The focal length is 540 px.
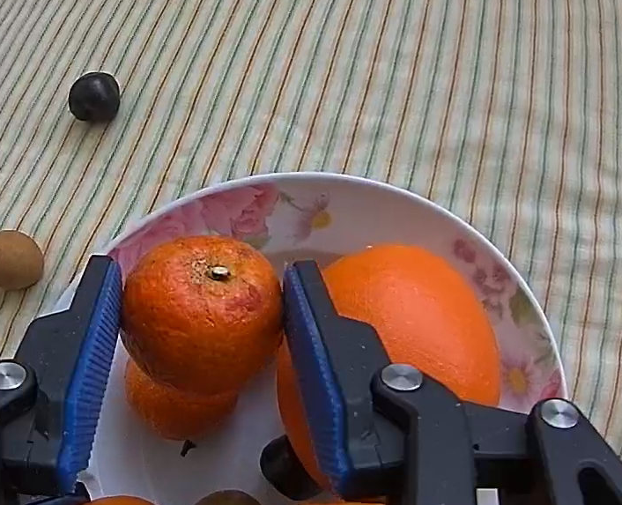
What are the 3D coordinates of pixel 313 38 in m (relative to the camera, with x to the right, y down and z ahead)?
(0.003, -0.101, 0.245)

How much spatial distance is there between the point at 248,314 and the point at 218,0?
0.671ft

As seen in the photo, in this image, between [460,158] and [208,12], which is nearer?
[460,158]

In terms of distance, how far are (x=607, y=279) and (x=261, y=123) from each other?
0.543ft

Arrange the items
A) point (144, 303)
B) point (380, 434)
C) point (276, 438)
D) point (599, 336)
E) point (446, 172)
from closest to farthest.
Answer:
point (380, 434)
point (144, 303)
point (276, 438)
point (599, 336)
point (446, 172)

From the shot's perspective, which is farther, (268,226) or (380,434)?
(268,226)

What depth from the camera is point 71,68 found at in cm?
24.7

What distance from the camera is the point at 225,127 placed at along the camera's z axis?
0.23 meters

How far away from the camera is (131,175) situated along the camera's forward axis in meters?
0.23

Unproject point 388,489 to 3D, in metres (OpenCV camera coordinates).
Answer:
(0.013, 0.035, 0.074)

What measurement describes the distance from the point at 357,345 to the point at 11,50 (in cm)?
26.6

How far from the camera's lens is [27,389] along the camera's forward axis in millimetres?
71

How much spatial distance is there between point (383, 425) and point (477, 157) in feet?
0.55

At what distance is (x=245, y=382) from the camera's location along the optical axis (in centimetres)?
12.0

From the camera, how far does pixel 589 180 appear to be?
21.6 cm

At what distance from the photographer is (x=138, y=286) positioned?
110mm

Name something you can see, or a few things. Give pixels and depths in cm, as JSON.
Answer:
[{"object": "striped cloth", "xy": [369, 39], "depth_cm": 24.3}, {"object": "mandarin", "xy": [203, 312], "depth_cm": 10.7}]

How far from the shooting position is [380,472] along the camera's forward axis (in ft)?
0.24
